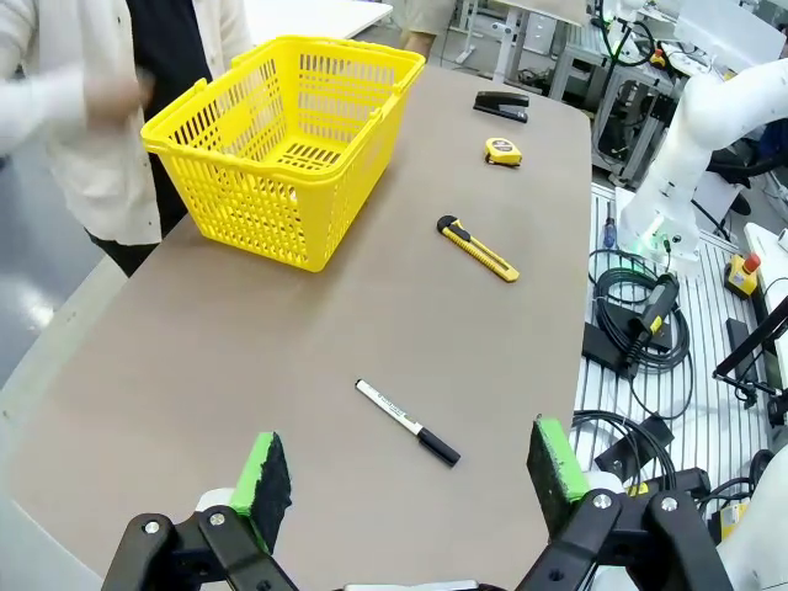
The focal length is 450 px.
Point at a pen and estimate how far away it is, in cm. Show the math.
Position in the image: (425, 436)
Edges: (356, 383), (455, 461)
Apparent size = √((455 - 356)² + (461 - 383)²) = 126 px
Actual size ≈ 13.5 cm
Distance from the camera = focal length × actual size / apparent size = 450 × 13.5 / 126 = 48.2 cm
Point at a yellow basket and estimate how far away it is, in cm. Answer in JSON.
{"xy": [275, 150], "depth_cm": 71.0}
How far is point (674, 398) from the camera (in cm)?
66.1
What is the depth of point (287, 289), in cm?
55.5
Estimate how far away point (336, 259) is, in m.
0.593
